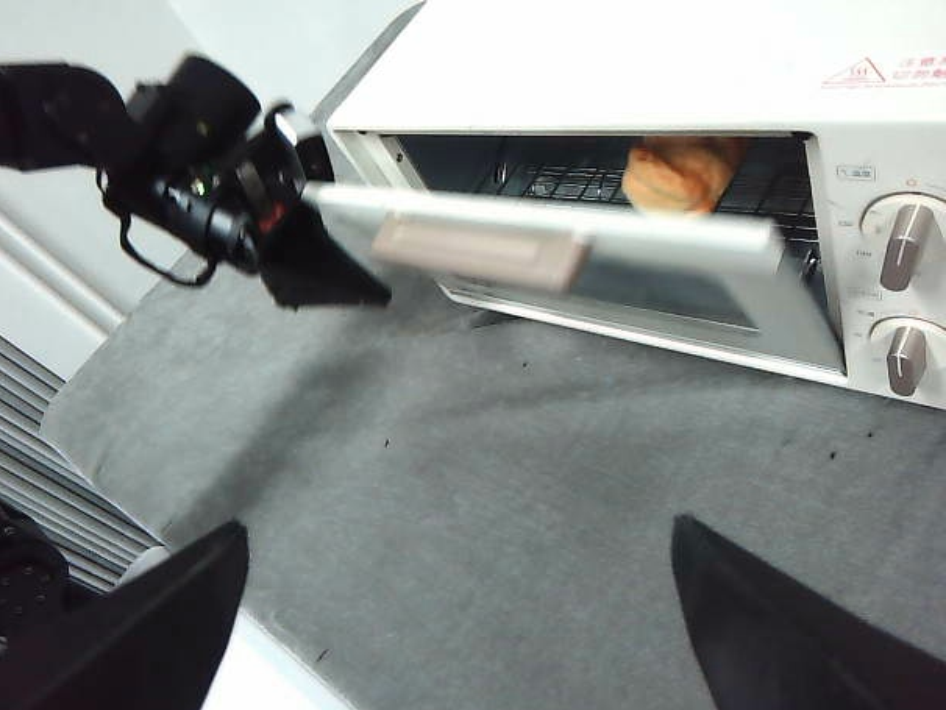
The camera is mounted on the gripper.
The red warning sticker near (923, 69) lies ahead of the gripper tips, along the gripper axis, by 0.164 metres.
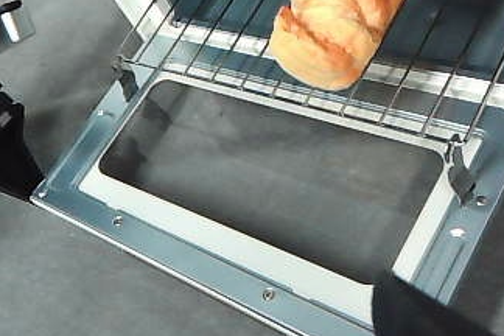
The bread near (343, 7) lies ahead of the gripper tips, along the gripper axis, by 0.261 metres.
